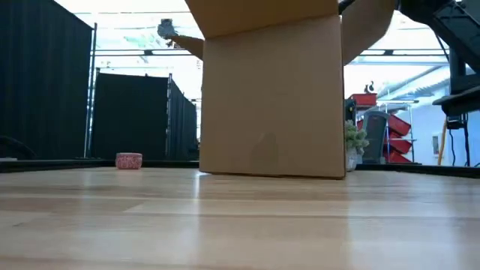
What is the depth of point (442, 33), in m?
0.439
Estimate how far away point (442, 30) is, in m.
0.435
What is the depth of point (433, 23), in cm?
44.7
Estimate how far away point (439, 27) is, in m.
0.438
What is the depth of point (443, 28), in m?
0.429
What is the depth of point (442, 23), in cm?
42.3
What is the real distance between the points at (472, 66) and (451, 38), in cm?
6.0
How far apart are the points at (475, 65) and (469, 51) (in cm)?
3.0
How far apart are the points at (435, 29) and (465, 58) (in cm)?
7.3
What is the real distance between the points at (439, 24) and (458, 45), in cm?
4.8
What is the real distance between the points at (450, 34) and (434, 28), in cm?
3.8
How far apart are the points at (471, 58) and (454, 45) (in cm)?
3.6
